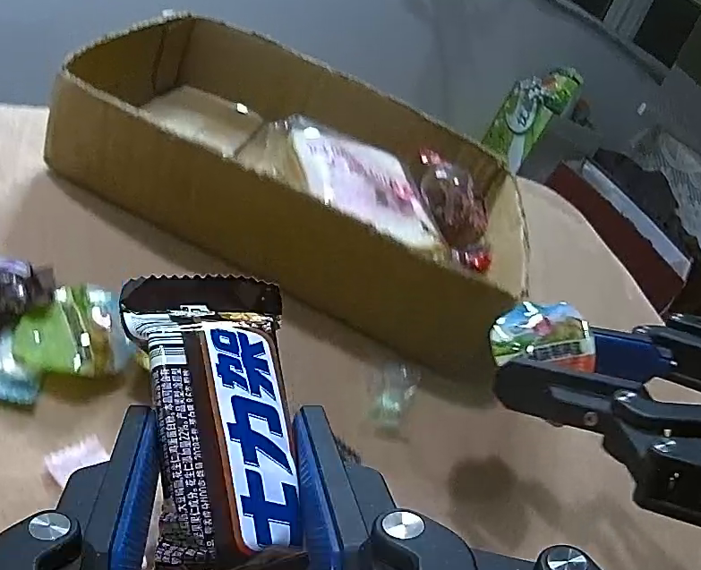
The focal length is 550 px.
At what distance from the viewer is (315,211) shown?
0.235m

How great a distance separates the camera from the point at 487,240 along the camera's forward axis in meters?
0.350

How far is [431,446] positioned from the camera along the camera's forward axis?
24.9 centimetres

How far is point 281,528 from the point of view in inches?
3.80

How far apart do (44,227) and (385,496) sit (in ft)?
0.722

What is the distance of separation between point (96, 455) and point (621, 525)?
0.277m

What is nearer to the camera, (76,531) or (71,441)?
(76,531)

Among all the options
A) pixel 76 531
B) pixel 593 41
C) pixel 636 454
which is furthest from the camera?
pixel 593 41

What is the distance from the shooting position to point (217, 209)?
0.822ft

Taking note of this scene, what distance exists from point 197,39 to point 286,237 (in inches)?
8.21

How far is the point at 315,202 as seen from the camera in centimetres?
23.1

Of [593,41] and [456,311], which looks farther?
[593,41]

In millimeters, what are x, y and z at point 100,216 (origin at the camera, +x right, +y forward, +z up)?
(-126, 258, 35)

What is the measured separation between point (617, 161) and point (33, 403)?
1231mm

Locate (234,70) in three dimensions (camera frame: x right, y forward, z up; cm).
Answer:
(-8.0, 37.4, 15.7)

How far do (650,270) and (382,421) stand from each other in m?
0.783

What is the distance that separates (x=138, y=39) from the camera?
302 millimetres

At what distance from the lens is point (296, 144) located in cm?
31.6

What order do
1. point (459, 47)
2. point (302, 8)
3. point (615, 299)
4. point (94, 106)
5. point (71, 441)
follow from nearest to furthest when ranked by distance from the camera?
point (71, 441) < point (94, 106) < point (615, 299) < point (302, 8) < point (459, 47)

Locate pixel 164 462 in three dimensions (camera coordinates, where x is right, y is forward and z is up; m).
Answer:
(-0.036, 0.100, -0.035)

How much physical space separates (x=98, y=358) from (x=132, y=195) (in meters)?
0.105

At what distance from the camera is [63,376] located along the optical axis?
0.617 ft
